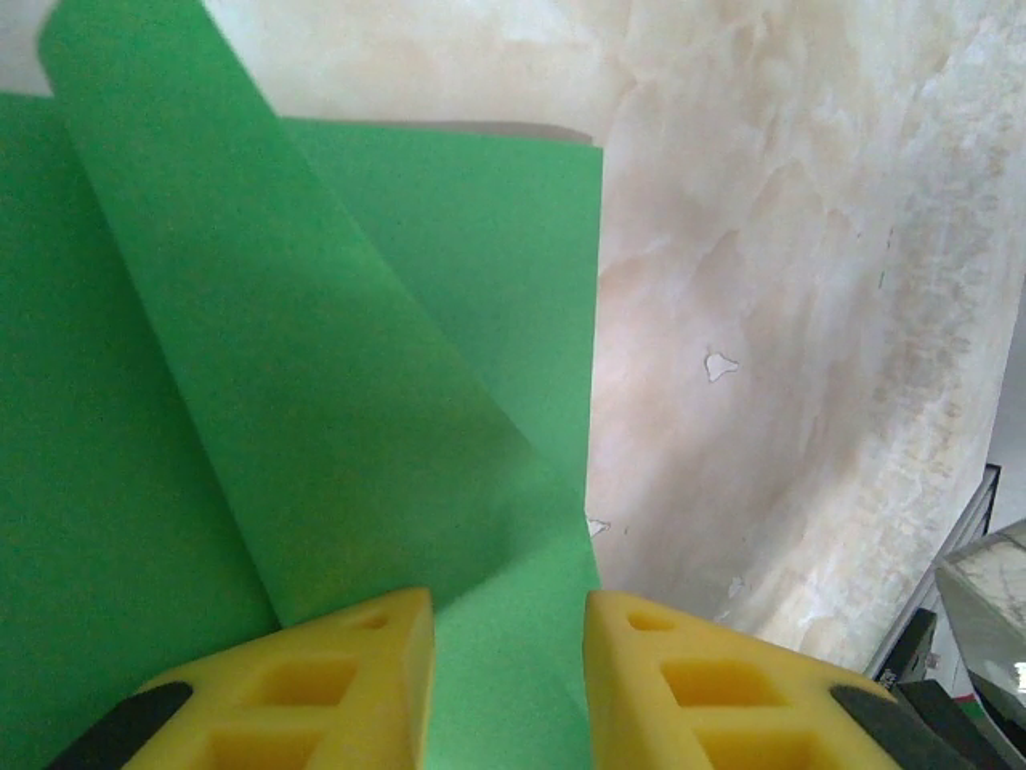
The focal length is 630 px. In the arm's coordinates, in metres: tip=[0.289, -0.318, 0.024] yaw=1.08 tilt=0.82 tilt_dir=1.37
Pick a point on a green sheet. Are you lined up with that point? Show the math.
Green sheet: at (387, 393)
Going straight down, the gripper lands at: (482, 606)
Gap right in the image ≈ -0.015 m
Gap up in the image ≈ 0.037 m
Image right, in the arm's axes = (cos(yaw), sin(yaw)) = (cos(1.08), sin(1.08)) = (0.471, 0.882)
Image up, in the arm's axes = (-sin(yaw), cos(yaw)) = (-0.882, 0.471)
Move = gap right * image right + gap up * image up = -0.015 * (0.471, 0.882) + 0.037 * (-0.882, 0.471) = (-0.040, 0.004) m
Target = tip + move = (0.289, -0.318) + (-0.040, 0.004) = (0.249, -0.314) m
Distance to move = sqrt((-0.040)^2 + 0.004^2) = 0.040 m
Lined up (within 0.02 m)? 0.040 >= 0.02, so no
